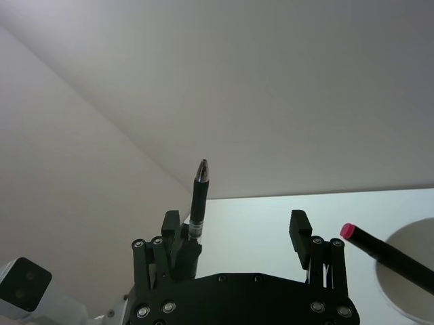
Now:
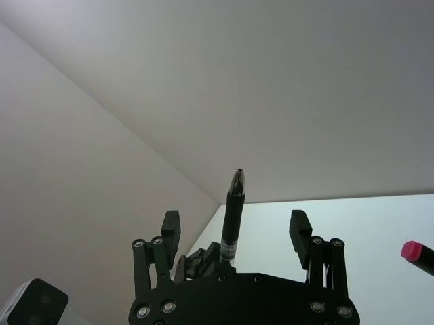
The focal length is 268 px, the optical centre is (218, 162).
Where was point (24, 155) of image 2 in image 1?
[1, 144]
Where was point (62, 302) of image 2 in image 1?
[46, 279]
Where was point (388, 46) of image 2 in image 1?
[342, 63]
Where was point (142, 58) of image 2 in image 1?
[125, 55]
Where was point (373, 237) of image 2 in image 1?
[330, 228]
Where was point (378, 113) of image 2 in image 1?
[335, 119]
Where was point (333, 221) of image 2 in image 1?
hidden
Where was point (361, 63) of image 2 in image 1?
[321, 76]
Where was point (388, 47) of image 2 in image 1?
[342, 63]
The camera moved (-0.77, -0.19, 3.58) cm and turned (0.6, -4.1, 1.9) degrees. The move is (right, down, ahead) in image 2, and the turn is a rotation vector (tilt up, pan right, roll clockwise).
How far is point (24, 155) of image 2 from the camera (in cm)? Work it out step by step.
Same point in image 1: (1, 144)
Lens distortion: small
Without the rotation = (1, 144) rotated by (-0.6, 4.1, -1.9) degrees = (31, 154)
Parallax in x = 31 - 24 = 7 px, too small to triangulate
Depth ~ 76.6 cm
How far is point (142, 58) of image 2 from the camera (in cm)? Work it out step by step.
Same point in image 1: (125, 55)
Lens distortion: small
Without the rotation = (125, 55) rotated by (-0.6, 4.1, -1.9) degrees = (143, 63)
Parallax in y = 63 - 58 = 5 px, too small to triangulate
Depth ~ 52.9 cm
